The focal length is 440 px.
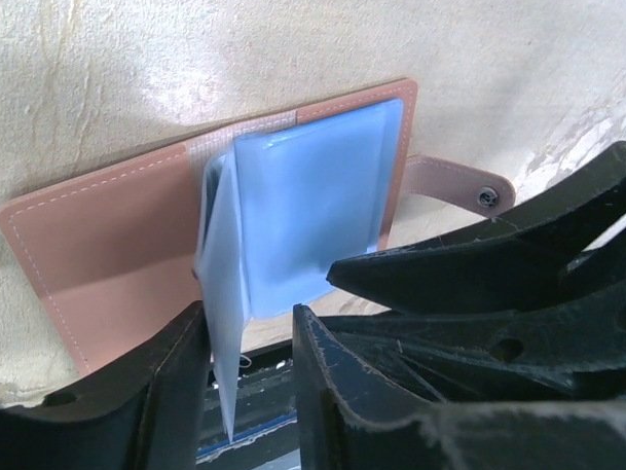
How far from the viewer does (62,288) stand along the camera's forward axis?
0.495ft

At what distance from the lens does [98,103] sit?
0.403 feet

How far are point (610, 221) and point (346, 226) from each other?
0.318ft

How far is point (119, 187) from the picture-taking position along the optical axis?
140mm

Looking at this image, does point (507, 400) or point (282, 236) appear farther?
point (282, 236)

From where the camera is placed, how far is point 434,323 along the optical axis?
154 millimetres

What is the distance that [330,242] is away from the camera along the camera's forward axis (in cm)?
20.4

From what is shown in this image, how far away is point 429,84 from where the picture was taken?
0.194 meters

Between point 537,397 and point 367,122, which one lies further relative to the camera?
point 367,122

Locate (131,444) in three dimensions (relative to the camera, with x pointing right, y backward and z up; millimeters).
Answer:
(-29, -66, -33)

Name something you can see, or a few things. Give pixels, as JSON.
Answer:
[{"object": "clear sleeve", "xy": [214, 327]}]

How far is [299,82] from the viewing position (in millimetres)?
157

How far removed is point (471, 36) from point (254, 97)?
0.334 feet

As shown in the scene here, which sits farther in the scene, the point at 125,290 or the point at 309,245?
the point at 309,245

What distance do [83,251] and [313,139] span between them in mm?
91

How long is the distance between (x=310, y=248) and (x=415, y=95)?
0.079 metres

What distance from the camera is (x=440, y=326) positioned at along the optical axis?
0.152 m

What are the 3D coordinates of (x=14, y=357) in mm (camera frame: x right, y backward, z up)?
(-113, -157, -46)
